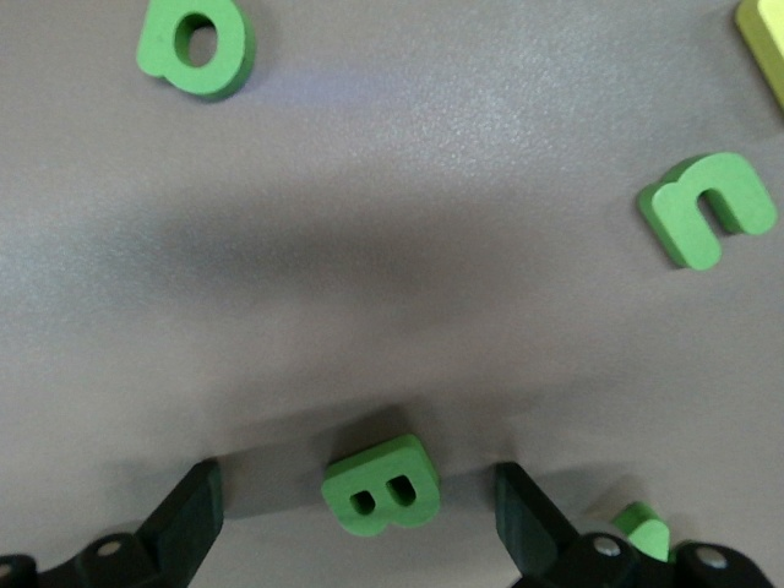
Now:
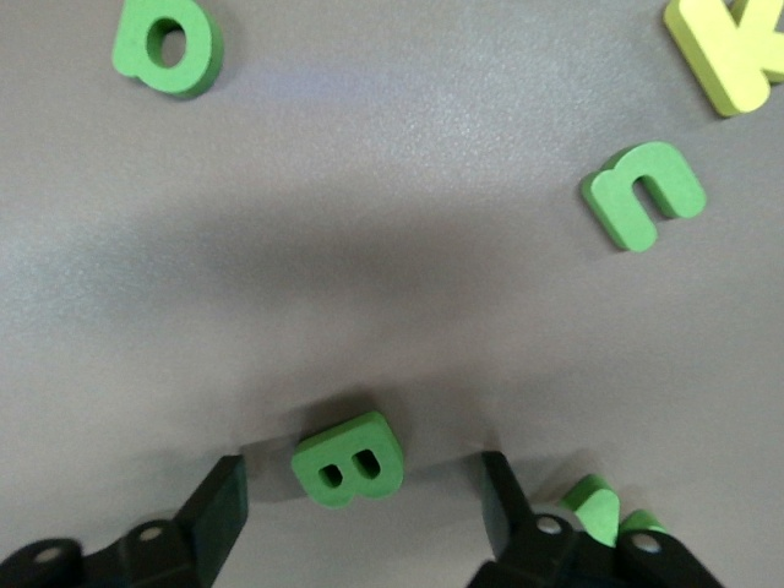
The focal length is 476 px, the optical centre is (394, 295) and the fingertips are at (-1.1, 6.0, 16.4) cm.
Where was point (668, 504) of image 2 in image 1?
[718, 534]
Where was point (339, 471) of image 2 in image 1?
[372, 497]
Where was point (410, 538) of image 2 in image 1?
[444, 566]
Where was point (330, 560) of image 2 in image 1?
out of view
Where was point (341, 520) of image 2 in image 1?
[371, 546]
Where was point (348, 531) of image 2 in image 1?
[378, 558]
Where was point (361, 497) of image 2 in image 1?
[395, 525]
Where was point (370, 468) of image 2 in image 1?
[405, 495]
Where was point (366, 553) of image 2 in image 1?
[394, 577]
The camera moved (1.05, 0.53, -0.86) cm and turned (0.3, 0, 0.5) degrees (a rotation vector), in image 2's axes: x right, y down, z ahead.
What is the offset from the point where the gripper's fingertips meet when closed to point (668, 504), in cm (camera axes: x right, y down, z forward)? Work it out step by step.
Same point in image 1: (718, 534)
Lens distortion: small
Without the rotation = (718, 534) rotated by (-0.3, 0, -0.5) degrees = (721, 534)
Shift in x = 721 − 668 = 53 px
Pixels from centre = 721 − 394 = 327 px
Depth = (focal length × move right − pixels from centre × move ahead) ÷ shift = (476 × 1.05 − 327 × (-0.86)) ÷ 53 = (499.8 − (-281.22)) ÷ 53 = 781.02 ÷ 53 = 14.7 cm
Right of the camera = (x − centre x) × depth ÷ focal length = (668 − 394) × 14.7 ÷ 476 = 8.5 cm
Down from the camera = (y − centre y) × depth ÷ focal length = (504 − 295) × 14.7 ÷ 476 = 6.5 cm
From the fingertips = (right, down, depth) − fingertips = (8.5, 6.5, 14.7) − (-1.1, 6.0, 16.4) = (9.6, 0.5, -1.7) cm
Between the fingers? no
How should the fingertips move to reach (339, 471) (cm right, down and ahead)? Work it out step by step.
Same point in image 1: (372, 497)
Lens distortion: small
Without the rotation = (372, 497) rotated by (-0.3, 0, -0.5) degrees = (374, 500)
Shift in x = 374 − 339 = 35 px
Pixels from centre = 374 − 394 = -20 px
Depth = (focal length × move right − pixels from centre × move ahead) ÷ shift = (476 × 1.05 − (-20) × (-0.86)) ÷ 35 = (499.8 − 17.2) ÷ 35 = 482.6 ÷ 35 = 13.8 cm
Right of the camera = (x − centre x) × depth ÷ focal length = (339 − 394) × 13.8 ÷ 476 = -1.6 cm
Down from the camera = (y − centre y) × depth ÷ focal length = (471 − 295) × 13.8 ÷ 476 = 5.1 cm
From the fingertips = (right, down, depth) − fingertips = (-1.6, 5.1, 13.8) − (-1.1, 6.0, 16.4) = (-0.5, -0.9, -2.6) cm
Between the fingers? maybe
